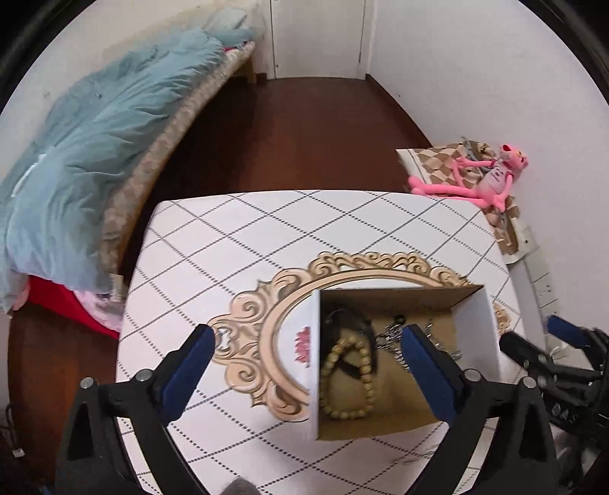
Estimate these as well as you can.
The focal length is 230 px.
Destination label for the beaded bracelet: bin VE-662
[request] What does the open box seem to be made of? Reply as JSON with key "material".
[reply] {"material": "cardboard"}
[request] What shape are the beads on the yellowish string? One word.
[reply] Round
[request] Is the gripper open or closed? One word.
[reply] Open
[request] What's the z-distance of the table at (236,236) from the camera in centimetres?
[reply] 30 cm
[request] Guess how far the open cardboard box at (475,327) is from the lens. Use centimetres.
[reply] 19 cm
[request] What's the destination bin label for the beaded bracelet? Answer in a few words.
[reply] Bin VE-662
